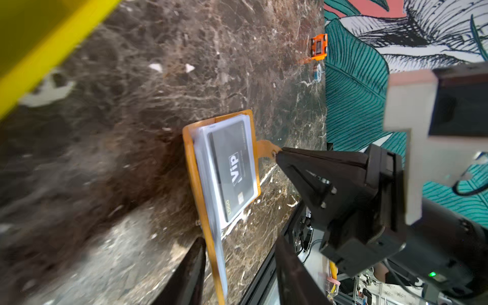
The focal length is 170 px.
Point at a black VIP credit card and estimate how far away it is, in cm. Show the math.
Position in the image: (227, 140)
Edges: (225, 127), (242, 206)
Span in pixels = sqrt((242 - 225)^2 + (206 - 127)^2) = 81 px
Actual span: about 8.5 cm
Depth = focal length * actual span / span in pixels = 170 * 8.5 / 81 = 17.8 cm
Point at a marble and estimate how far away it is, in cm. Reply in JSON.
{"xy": [100, 230], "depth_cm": 9.9}
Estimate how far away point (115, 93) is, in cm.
10.1
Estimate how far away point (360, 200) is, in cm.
13.5
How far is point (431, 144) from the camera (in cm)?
9.8
